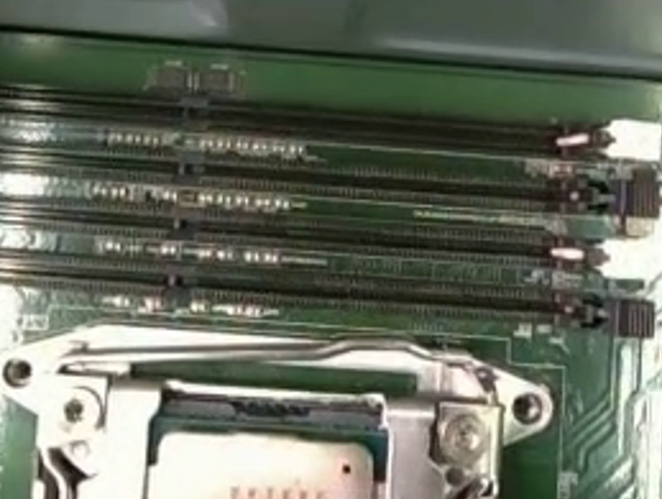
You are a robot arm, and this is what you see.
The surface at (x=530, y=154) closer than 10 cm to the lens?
No.
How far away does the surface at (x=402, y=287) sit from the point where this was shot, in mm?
190 mm.
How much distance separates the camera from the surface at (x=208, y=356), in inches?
7.3 in.
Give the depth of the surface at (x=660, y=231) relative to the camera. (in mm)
193 mm.
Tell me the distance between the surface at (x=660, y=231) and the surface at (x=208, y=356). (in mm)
88 mm.
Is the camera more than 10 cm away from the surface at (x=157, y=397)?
Yes.
